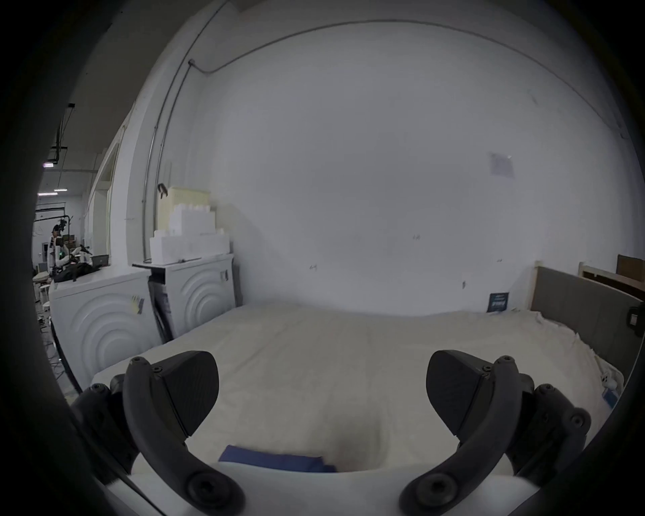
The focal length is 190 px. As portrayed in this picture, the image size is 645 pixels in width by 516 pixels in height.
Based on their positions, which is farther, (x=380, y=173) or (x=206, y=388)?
(x=380, y=173)

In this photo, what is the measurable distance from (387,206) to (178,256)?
1.256 m

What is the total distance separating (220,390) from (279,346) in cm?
33.0

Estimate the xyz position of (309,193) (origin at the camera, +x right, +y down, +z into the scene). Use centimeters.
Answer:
(-8.6, -42.3, 119.0)

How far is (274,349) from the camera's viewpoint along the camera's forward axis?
707 millimetres

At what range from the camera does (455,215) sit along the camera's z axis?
95.0 centimetres

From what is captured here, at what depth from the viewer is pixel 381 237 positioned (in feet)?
3.604

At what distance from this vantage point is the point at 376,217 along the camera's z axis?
1.092 metres

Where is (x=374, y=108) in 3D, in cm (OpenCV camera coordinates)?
(34.5, -100.5, 98.3)

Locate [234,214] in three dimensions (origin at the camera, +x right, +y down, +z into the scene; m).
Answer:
(-0.707, -0.353, 1.392)

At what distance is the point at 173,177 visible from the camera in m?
1.411

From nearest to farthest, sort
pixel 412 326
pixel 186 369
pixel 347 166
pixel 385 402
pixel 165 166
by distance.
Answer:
pixel 186 369 < pixel 385 402 < pixel 412 326 < pixel 347 166 < pixel 165 166

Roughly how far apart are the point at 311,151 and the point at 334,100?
17.46 inches

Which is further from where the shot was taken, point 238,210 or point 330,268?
point 238,210

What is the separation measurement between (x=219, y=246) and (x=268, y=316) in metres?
0.622

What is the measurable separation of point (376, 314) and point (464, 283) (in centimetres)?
60.5

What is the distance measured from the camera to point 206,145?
55.94 inches

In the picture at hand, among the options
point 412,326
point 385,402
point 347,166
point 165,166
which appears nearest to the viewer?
point 385,402

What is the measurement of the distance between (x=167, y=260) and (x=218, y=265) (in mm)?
380

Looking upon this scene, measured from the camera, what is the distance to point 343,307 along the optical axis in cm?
121.2

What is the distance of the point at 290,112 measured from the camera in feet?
3.768

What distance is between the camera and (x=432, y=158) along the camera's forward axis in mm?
939

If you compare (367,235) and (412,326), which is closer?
(412,326)
